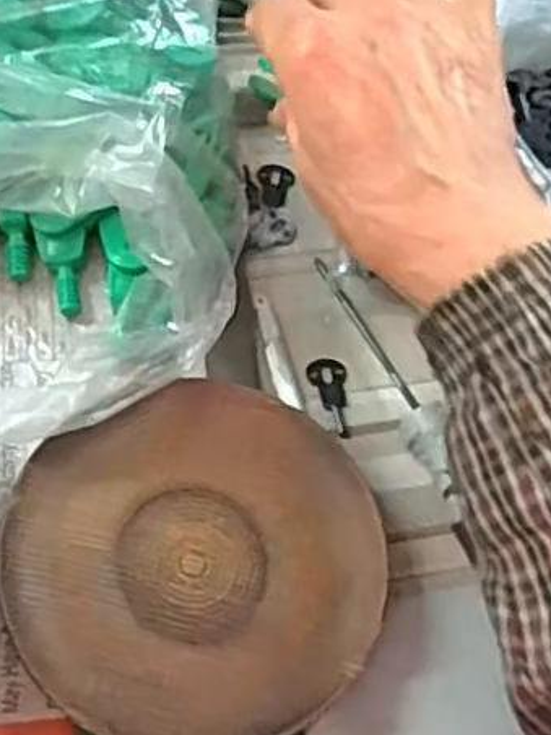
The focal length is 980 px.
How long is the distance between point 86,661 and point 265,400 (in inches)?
4.05

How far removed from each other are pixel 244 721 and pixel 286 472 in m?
0.080

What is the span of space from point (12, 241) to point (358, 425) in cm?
14.0

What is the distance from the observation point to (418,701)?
30.5 centimetres

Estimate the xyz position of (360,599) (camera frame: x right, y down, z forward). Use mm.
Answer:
(25, 71, 300)

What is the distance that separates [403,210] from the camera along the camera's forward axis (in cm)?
28.8

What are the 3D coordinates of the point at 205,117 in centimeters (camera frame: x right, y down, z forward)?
(-2.7, -9.5, 37.6)

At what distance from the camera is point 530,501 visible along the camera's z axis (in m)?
0.265

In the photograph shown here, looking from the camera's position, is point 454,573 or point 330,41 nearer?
point 330,41

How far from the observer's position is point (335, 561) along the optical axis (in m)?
0.307

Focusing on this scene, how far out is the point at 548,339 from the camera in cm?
26.5

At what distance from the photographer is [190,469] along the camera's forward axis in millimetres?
320

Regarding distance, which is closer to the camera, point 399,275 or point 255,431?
point 399,275

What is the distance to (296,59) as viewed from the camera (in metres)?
0.297

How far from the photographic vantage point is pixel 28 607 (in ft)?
0.928

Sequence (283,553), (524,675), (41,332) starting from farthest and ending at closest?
(41,332)
(283,553)
(524,675)

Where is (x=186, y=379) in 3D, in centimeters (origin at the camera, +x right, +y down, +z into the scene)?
(-3.0, 0.4, 32.9)

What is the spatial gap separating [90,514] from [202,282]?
0.087 m

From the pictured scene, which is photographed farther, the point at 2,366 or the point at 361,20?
the point at 2,366

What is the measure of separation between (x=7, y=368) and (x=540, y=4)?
25.7cm

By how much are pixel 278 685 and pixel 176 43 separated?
9.40 inches

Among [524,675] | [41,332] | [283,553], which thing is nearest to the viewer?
[524,675]

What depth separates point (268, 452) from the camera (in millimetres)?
325
